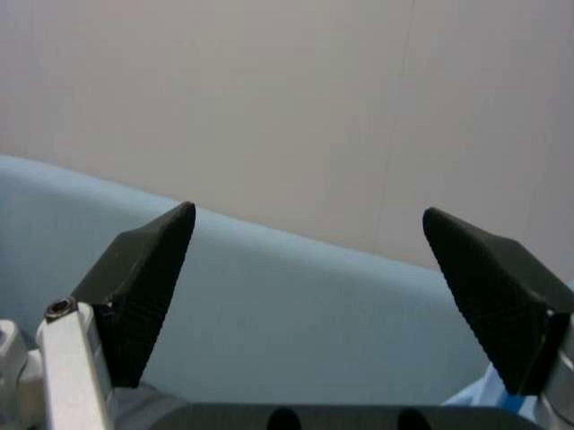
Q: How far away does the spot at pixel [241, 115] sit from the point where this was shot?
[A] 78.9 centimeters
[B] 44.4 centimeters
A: [B]
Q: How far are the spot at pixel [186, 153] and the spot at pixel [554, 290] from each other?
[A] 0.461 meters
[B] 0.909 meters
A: [A]
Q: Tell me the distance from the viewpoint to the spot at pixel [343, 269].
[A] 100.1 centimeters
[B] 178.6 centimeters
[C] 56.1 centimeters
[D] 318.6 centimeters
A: [C]
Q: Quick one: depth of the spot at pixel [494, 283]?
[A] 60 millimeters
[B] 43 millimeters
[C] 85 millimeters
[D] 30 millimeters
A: [C]
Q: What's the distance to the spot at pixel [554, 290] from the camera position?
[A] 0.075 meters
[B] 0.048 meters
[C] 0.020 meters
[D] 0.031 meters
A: [A]
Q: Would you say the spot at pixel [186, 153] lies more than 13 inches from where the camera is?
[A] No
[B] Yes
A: [B]
